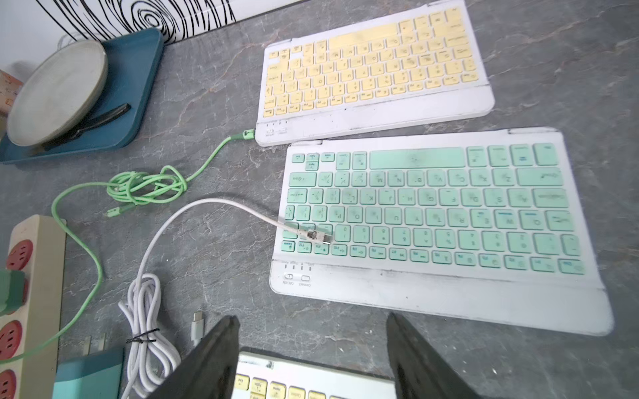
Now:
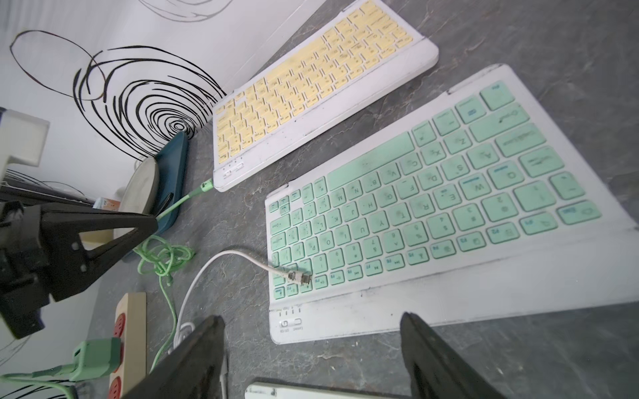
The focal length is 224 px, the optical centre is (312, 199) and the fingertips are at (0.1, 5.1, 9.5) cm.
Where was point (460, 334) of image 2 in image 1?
[468, 339]
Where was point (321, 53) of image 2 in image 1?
[390, 45]
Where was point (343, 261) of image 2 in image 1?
[369, 239]
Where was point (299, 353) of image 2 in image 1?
[303, 331]
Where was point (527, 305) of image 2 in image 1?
[520, 318]
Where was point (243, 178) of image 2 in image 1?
[282, 142]
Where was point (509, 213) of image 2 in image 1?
[525, 250]
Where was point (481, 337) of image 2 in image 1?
[484, 344]
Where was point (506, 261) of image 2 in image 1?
[513, 284]
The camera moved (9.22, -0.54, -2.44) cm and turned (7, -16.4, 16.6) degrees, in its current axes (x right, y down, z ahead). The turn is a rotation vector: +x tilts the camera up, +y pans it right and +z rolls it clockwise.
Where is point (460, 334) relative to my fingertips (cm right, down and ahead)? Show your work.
Same point in image 1: (468, 339)
Lens distortion: small
Corrected for the turn = (468, 339) rotated by (-7, 16.4, -16.6) degrees = (679, 354)
Disparity in x = 679 − 460 = 219 px
Pixels from centre = 679 − 312 = 367 px
Depth = (focal length × move right − pixels from centre × move ahead) ÷ disparity = (224 × 9.22 − 367 × (-2.44)) ÷ 219 = (2065.28 − (-895.48)) ÷ 219 = 2960.76 ÷ 219 = 13.5 cm
Right of the camera ≈ 9.0 cm
Down from the camera ≈ 7.6 cm
Offset = (right, down, depth) − fingertips = (9.0, 7.6, 13.5) − (0.1, 5.1, 9.5) = (8.9, 2.5, 4.0) cm
Between the fingers? no
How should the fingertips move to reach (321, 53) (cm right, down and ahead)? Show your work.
Same point in image 1: (390, 45)
Lens distortion: small
Corrected for the turn = (390, 45) rotated by (-7, 16.4, -16.6) degrees = (412, 42)
Disparity in x = 412 − 321 = 91 px
Pixels from centre = 412 − 312 = 100 px
Depth = (focal length × move right − pixels from centre × move ahead) ÷ disparity = (224 × 9.22 − 100 × (-2.44)) ÷ 91 = (2065.28 − (-244)) ÷ 91 = 2309.28 ÷ 91 = 25.4 cm
Right of the camera ≈ 1.0 cm
Down from the camera ≈ -15.5 cm
Offset = (right, down, depth) − fingertips = (1.0, -15.5, 25.4) − (0.1, 5.1, 9.5) = (0.9, -20.6, 15.9) cm
Between the fingers? no
